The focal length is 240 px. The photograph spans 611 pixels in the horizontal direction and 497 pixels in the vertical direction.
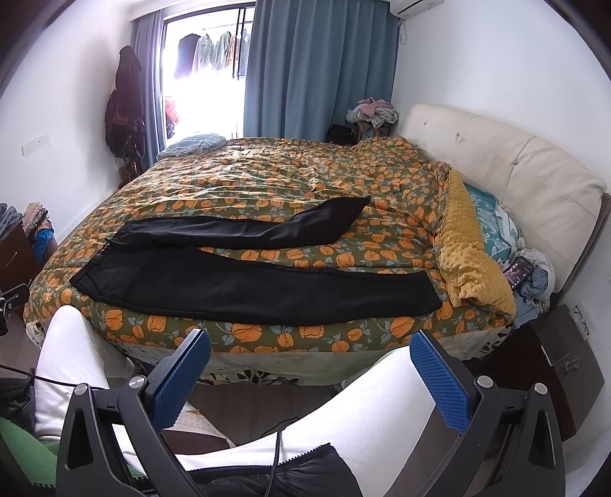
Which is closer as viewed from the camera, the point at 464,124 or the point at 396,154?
the point at 464,124

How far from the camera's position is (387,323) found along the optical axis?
0.44 meters

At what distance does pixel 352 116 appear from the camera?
217.3 centimetres

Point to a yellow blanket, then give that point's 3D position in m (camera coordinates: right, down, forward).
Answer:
(470,249), at (0.384, -0.033, 0.467)

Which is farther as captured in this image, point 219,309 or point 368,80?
point 368,80

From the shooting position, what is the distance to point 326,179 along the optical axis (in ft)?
3.50

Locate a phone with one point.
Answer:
(518, 273)

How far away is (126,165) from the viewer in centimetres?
200.1

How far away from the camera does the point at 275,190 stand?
0.90m

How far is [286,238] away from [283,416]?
0.59 m

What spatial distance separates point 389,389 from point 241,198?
0.73 metres

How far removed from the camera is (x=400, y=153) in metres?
1.27

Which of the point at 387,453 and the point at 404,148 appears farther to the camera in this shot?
the point at 404,148

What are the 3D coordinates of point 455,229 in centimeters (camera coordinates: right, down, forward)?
(40.7, -9.3, 56.1)

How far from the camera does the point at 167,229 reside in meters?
0.60

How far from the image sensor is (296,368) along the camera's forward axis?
479 millimetres

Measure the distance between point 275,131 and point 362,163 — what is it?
151.5 cm

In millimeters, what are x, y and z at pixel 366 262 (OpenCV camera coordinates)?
(140, -2, 572)

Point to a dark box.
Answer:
(554,363)

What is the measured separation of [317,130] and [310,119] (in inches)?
5.64

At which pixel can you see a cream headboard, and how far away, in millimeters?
(497, 161), 704 millimeters
